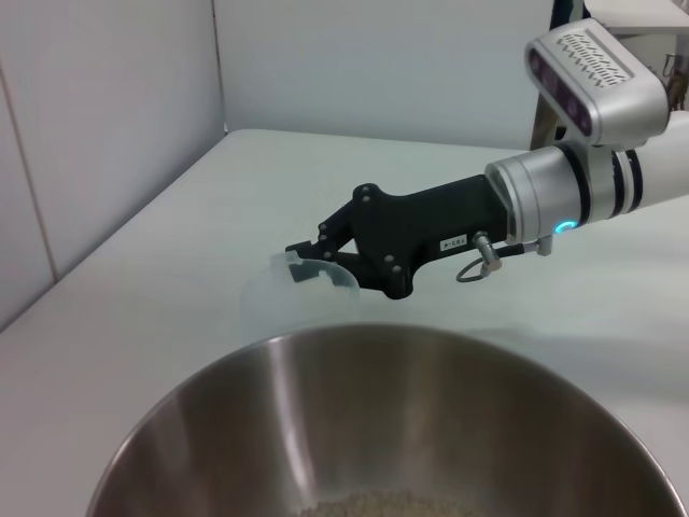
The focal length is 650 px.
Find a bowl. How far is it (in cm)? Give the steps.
Pixel: (307, 419)
Endpoints: (387, 325), (387, 495)
Span in pixels = 495 − 325 = 170 px
Actual span ≈ 9.3 cm
Distance from the camera = focal length × actual span / span in pixels = 650 × 9.3 / 170 = 35.6 cm
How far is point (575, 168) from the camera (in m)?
0.383
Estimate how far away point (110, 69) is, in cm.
59.0
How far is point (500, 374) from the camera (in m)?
0.323
